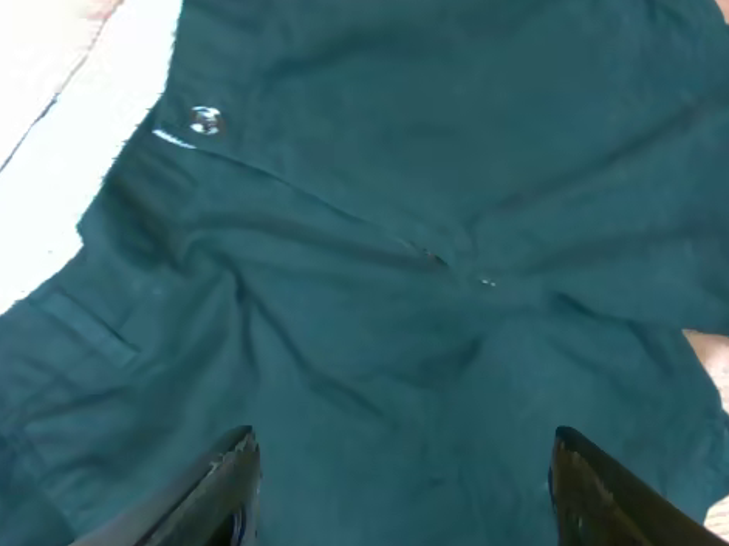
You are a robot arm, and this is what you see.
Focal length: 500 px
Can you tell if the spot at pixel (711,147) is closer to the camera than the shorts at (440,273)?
No
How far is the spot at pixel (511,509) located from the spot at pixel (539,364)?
Roughly 97 millimetres
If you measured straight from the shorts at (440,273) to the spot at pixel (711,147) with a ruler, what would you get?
Roughly 273 millimetres
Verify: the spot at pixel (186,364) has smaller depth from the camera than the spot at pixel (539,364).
Yes
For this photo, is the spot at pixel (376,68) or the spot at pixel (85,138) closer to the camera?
The spot at pixel (85,138)
